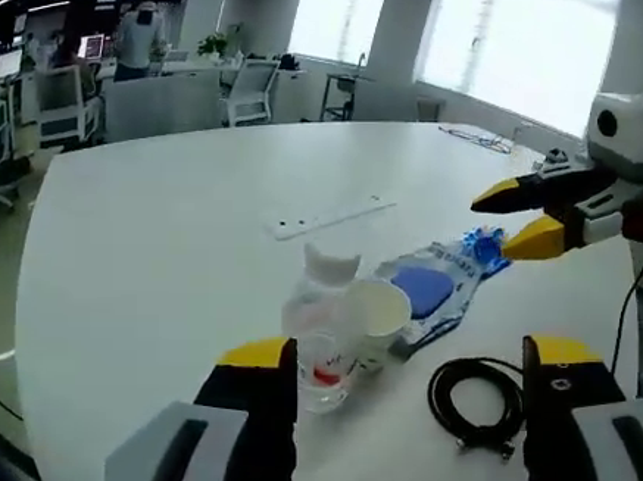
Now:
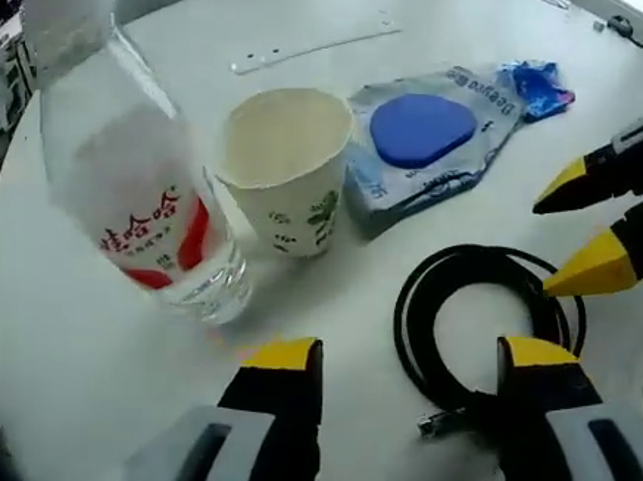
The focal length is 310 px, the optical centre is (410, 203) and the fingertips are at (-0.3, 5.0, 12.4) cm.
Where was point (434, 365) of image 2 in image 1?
[455, 416]
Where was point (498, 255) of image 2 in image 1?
[480, 362]
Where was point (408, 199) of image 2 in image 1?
[423, 337]
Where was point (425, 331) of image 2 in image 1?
[446, 397]
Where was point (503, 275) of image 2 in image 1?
[486, 374]
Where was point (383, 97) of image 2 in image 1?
[393, 271]
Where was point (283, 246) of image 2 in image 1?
[365, 365]
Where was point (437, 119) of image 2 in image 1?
[430, 285]
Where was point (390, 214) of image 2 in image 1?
[415, 346]
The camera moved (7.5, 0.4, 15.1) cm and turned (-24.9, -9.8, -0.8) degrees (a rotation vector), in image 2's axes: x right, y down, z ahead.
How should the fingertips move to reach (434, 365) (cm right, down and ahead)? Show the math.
Match in image 1: (455, 416)
Lens distortion: too large to triangulate
Depth by eye ≈ 14.2 cm
Right of the camera ≈ 1.2 cm
Down from the camera ≈ 8.2 cm
From the fingertips = (right, down, depth) - fingertips = (1.2, 8.2, 14.2) - (-0.3, 5.0, 12.4) = (1.5, 3.2, 1.8) cm
Between the fingers? no
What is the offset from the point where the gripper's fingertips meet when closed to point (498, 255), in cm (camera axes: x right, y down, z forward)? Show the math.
Match in image 1: (480, 362)
Lens distortion: too large to triangulate
Depth by eye ≈ 19.4 cm
Right of the camera ≈ 5.7 cm
Down from the camera ≈ 3.3 cm
From the fingertips = (right, down, depth) - fingertips = (5.7, 3.3, 19.4) - (-0.3, 5.0, 12.4) = (6.0, -1.7, 7.0) cm
Between the fingers? no
